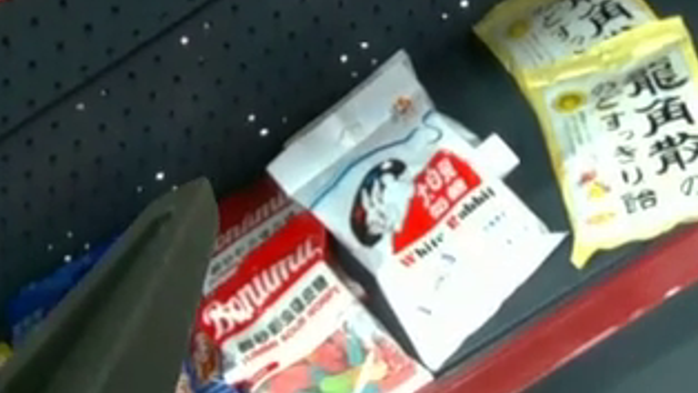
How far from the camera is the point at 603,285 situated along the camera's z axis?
1.662ft

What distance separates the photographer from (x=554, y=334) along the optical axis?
0.518 m

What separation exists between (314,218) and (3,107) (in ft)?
0.817

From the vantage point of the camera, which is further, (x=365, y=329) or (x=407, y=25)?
(x=407, y=25)

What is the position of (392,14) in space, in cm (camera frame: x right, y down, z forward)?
(4.1, -15.9, 65.8)

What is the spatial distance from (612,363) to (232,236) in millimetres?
489

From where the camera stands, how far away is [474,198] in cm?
54.4

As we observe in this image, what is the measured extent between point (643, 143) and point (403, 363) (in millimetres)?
239

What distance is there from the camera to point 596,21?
60.9 centimetres

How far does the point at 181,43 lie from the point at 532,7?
30.3 centimetres

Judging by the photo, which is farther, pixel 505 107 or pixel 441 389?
pixel 505 107

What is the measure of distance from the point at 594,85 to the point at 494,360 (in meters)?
0.233

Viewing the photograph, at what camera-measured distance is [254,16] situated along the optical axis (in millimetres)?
620

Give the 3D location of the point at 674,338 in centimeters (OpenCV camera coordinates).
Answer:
(39.3, 17.2, 83.4)

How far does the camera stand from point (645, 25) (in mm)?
582

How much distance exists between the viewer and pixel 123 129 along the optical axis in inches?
25.52

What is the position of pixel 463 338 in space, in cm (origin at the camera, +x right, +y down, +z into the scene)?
(8.3, 10.4, 51.9)

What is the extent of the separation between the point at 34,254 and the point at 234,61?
25.5cm

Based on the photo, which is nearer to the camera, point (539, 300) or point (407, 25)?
point (539, 300)

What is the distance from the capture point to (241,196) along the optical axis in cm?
70.8

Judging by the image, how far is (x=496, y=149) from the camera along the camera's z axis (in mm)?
569
